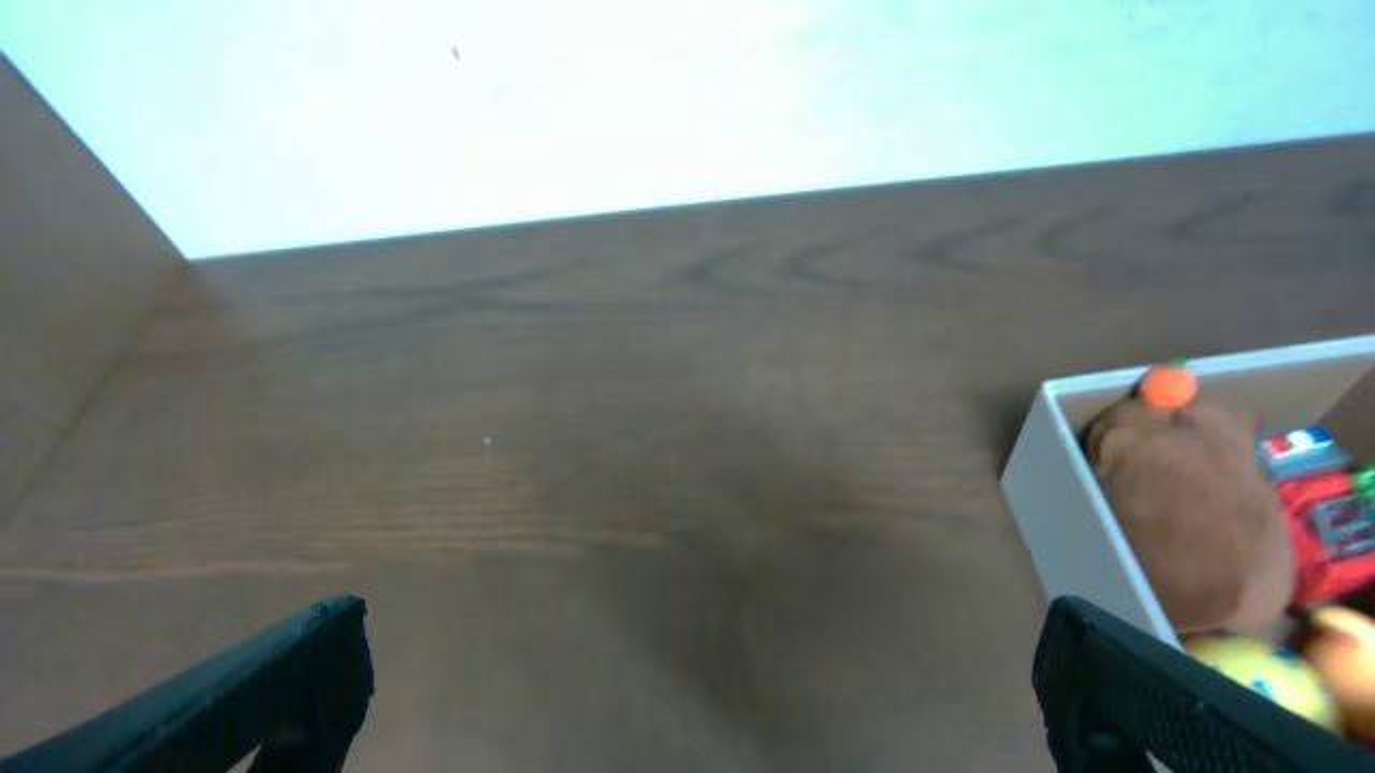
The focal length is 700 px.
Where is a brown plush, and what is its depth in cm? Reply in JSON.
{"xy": [1191, 494], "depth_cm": 31.6}
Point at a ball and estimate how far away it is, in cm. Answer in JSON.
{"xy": [1257, 664], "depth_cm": 29.7}
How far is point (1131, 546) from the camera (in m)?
0.331
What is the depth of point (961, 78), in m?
0.563
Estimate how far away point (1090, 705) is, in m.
0.082
